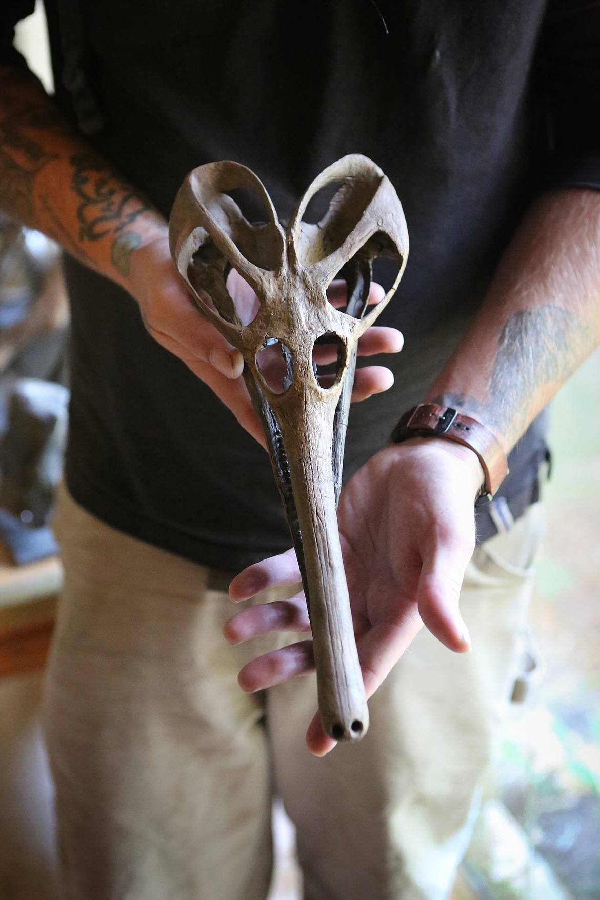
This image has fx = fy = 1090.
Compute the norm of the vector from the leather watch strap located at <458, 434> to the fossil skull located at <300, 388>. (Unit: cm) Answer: Approx. 10.1 cm
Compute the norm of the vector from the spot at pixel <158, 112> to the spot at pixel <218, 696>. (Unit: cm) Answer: Approx. 40.2 cm
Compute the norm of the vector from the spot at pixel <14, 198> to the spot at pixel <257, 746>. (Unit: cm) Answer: Approx. 43.3 cm
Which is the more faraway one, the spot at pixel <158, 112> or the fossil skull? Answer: The spot at pixel <158, 112>
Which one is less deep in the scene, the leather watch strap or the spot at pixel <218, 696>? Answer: The leather watch strap
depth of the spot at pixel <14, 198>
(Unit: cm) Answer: Approx. 74.8 cm
